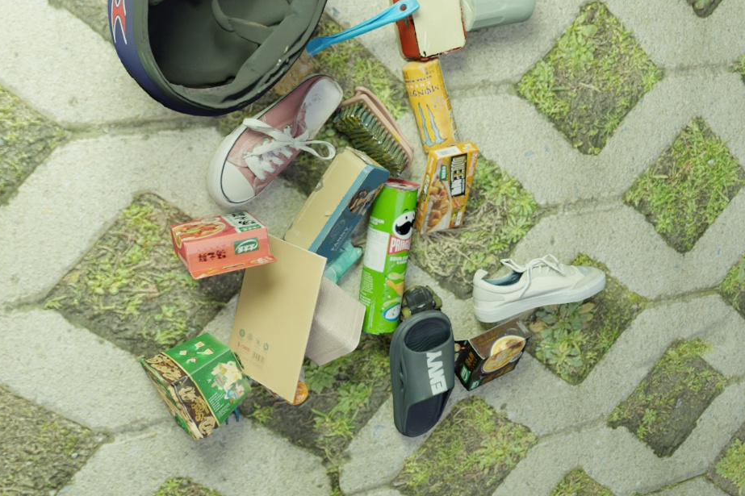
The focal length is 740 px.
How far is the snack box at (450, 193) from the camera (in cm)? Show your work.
Opposite edges: (458, 143), (437, 230)
True span across the view ~ 13.8 cm
Span in pixels = sqrt((458 - 437)**2 + (230 - 143)**2) = 89 px
Distance from the camera = focal length * true span / span in pixels = 740 * 13.8 / 89 = 114.7 cm
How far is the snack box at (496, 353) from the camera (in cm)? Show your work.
Opposite edges: (454, 370), (529, 334)
True span across the view ~ 13.8 cm
Span in pixels = sqrt((529 - 454)**2 + (370 - 334)**2) = 83 px
Distance from the camera = focal length * true span / span in pixels = 740 * 13.8 / 83 = 123.0 cm
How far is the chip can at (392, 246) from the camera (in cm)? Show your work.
Opposite edges: (397, 179), (374, 334)
True span across the view ~ 24.0 cm
Span in pixels = sqrt((397 - 374)**2 + (334 - 179)**2) = 157 px
Distance from the camera = focal length * true span / span in pixels = 740 * 24.0 / 157 = 113.1 cm
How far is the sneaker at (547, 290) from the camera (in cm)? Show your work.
Opposite edges: (473, 307), (606, 275)
True span across the view ~ 23.0 cm
Span in pixels = sqrt((606 - 473)**2 + (307 - 275)**2) = 137 px
Distance from the camera = focal length * true span / span in pixels = 740 * 23.0 / 137 = 124.2 cm
